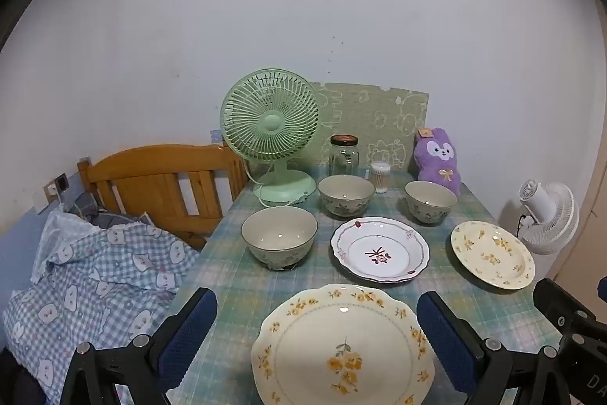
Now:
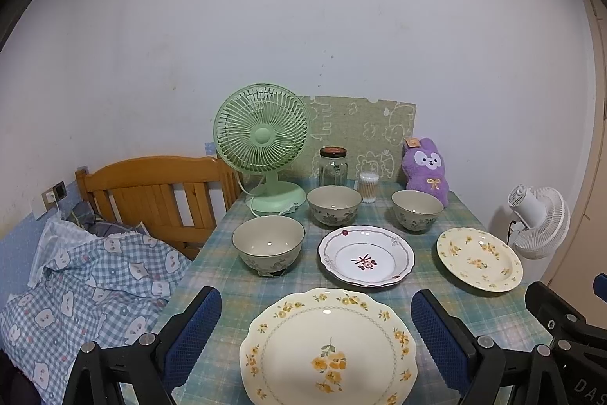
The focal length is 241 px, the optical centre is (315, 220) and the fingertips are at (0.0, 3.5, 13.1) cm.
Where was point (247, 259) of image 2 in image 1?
[257, 252]
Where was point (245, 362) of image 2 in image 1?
[258, 364]
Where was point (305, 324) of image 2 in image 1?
[320, 322]
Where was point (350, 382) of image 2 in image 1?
[366, 383]
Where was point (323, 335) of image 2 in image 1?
[338, 334]
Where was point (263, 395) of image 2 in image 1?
[277, 398]
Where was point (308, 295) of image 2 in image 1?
[323, 291]
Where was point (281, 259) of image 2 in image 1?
[294, 253]
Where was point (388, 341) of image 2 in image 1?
[404, 340]
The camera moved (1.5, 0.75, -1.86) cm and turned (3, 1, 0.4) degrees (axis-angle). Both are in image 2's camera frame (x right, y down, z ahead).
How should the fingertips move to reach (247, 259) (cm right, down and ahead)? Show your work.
Match in image 1: (257, 252)
Lens distortion: small
Corrected for the turn = (257, 252) rotated by (-3, -1, -0.4) degrees = (252, 266)
Disparity in y = 266 - 259 = 7 px, too small to triangulate
Depth by eye ≈ 36.8 cm
Right of the camera ≈ -10.7 cm
Down from the camera ≈ 6.2 cm
From the fingertips = (right, down, depth) - fingertips = (-10.7, 6.2, 36.8) - (0.0, 3.5, 13.1) = (-10.7, 2.7, 23.7) cm
Between the fingers? no
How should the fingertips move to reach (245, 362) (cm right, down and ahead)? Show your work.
Match in image 1: (258, 364)
Lens distortion: large, but it has little effect on this depth
Corrected for the turn = (258, 364) rotated by (-3, -1, -0.4) degrees = (253, 383)
Disparity in y = 383 - 362 = 21 px
Pixels from centre = 383 - 220 = 163 px
Depth = (focal length * move down - pixels from centre * move ahead) / disparity = (241 * 0.75 - 163 * (-1.86)) / 21 = (180.75 - (-303.18)) / 21 = 483.93 / 21 = 23.0 cm
Right of the camera ≈ -7.9 cm
Down from the camera ≈ 16.1 cm
From the fingertips = (right, down, depth) - fingertips = (-7.9, 16.1, 23.0) - (0.0, 3.5, 13.1) = (-7.9, 12.6, 9.9) cm
Between the fingers? no
